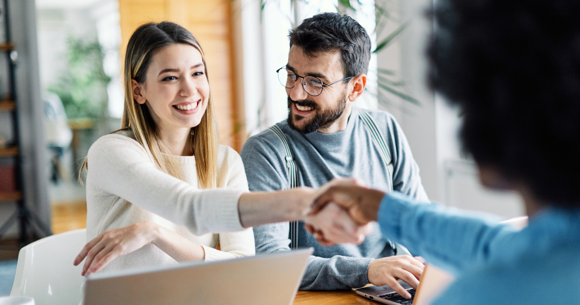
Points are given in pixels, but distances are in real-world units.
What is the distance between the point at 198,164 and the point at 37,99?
12.1 ft

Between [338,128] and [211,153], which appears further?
[338,128]

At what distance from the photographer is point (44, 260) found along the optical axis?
4.47 ft

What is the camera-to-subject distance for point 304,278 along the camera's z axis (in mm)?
1291

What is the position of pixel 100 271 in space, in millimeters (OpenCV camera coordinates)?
(-524, 329, 1332)

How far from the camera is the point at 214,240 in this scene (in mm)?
1466

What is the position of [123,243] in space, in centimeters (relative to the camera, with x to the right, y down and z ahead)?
(-37, 20, 108)

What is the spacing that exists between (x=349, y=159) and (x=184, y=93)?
0.67m

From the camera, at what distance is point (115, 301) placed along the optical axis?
0.66m

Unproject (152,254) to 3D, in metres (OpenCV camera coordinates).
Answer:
(-0.37, 0.27, 1.29)

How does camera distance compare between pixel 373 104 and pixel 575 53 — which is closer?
pixel 575 53

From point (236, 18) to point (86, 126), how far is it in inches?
70.9

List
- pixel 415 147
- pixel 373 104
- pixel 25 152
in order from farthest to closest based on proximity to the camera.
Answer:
1. pixel 25 152
2. pixel 373 104
3. pixel 415 147

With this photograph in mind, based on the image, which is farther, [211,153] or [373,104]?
[373,104]

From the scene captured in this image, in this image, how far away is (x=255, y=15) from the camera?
473 cm

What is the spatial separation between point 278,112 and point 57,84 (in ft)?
6.86

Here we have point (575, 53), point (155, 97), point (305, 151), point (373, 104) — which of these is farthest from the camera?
point (373, 104)

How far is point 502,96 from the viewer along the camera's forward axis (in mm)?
540

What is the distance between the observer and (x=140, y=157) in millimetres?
1202

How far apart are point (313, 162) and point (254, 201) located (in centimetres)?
76

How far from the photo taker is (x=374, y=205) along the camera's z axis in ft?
2.63

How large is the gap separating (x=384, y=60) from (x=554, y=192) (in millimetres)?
2116

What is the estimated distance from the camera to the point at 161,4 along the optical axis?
448cm
